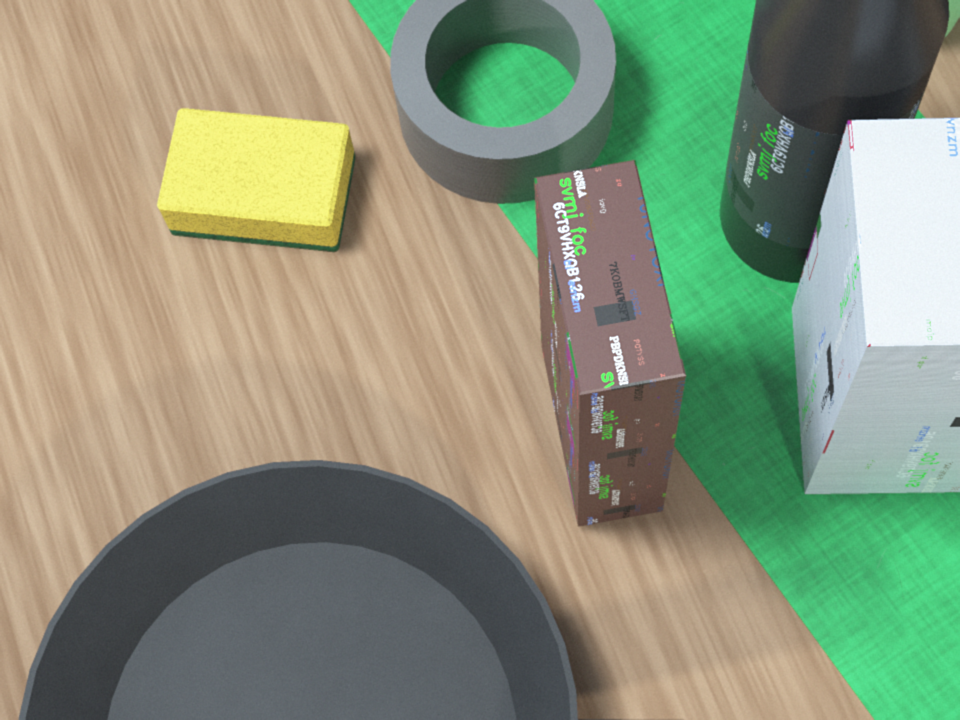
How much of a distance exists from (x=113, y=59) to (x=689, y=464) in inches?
14.56

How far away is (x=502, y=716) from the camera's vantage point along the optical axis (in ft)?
2.582

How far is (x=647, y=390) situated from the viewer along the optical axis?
26.06 inches

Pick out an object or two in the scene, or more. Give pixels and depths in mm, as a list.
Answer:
- box (607, 340): 660 mm

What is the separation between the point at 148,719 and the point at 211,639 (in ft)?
0.147

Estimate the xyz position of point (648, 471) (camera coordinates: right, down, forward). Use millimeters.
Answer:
(72, 48, 758)

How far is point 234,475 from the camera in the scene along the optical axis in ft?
2.595

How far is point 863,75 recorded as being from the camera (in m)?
0.681

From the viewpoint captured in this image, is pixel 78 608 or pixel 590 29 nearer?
pixel 78 608

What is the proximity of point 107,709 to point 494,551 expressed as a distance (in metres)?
0.190

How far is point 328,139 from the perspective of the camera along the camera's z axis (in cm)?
86.5

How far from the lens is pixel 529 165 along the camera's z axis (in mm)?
847

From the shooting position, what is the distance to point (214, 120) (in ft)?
2.859

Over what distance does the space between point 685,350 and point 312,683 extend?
0.237 meters

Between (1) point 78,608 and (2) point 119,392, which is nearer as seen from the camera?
(1) point 78,608

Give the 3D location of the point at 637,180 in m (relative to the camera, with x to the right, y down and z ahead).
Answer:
(0.061, -0.070, 0.684)

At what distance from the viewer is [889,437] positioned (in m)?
0.743
